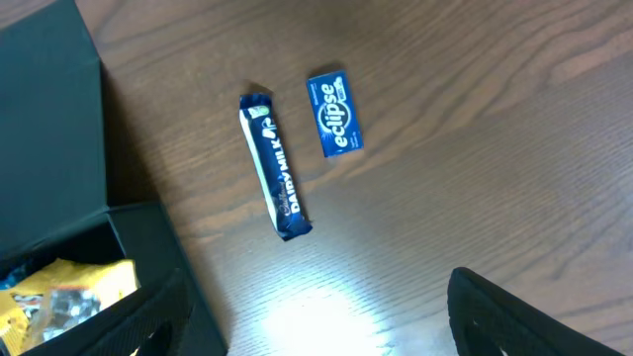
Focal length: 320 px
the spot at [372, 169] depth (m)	0.33
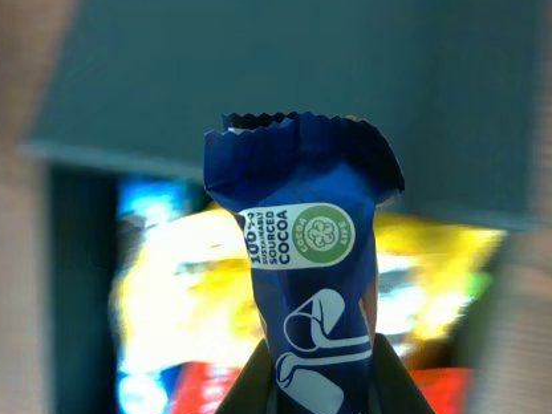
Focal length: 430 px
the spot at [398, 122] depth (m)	0.16
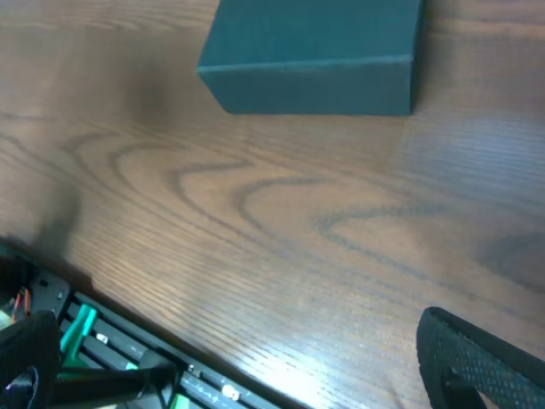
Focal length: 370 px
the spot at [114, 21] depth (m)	0.59
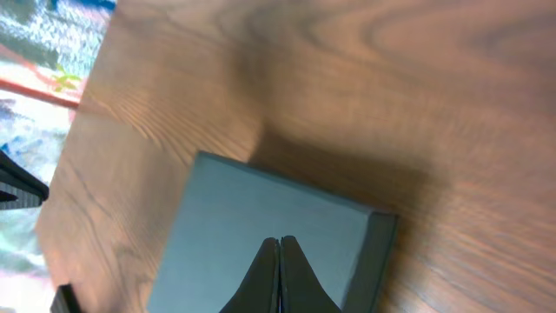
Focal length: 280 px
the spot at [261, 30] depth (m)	0.41
